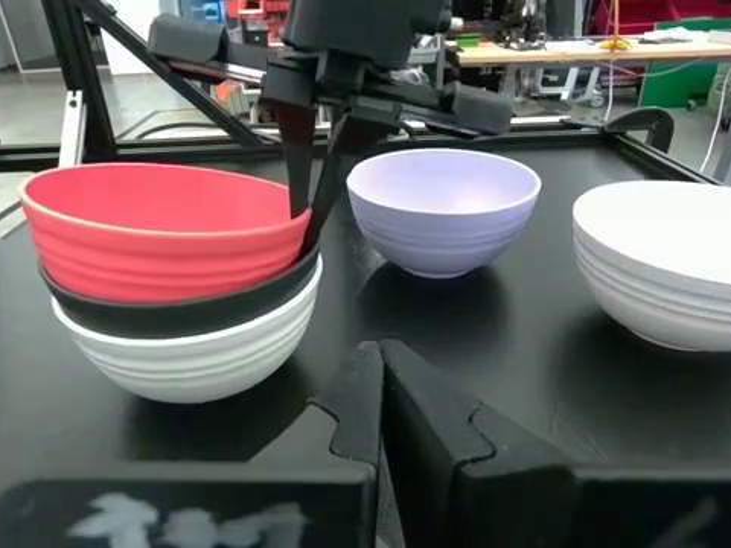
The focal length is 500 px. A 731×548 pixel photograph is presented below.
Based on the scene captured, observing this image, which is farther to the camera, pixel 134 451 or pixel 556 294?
pixel 556 294

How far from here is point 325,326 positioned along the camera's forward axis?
0.343m

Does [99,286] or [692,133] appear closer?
[99,286]

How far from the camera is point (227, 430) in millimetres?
263

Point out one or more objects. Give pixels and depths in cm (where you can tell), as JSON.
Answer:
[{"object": "small round red plastic bowl", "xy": [163, 229]}, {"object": "small black plastic bowl", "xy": [194, 318], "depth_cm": 21.2}]

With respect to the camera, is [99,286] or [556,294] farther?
[556,294]

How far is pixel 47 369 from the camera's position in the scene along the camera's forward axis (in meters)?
0.304

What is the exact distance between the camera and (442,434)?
0.216ft

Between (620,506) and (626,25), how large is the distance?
414.9 cm

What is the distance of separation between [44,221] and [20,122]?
11.858ft

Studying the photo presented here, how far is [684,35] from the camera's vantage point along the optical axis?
227.7cm

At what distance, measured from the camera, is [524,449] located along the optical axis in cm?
6.2

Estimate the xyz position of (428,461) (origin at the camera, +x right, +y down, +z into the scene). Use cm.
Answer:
(0.9, 2.7, 7.0)

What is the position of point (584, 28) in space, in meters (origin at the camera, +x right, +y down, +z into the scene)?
(1.412, -1.600, 3.316)

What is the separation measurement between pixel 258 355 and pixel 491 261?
0.215 meters

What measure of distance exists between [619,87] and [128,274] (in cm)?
417.2

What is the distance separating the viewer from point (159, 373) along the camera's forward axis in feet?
0.716

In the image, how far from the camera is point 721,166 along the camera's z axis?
2511 millimetres
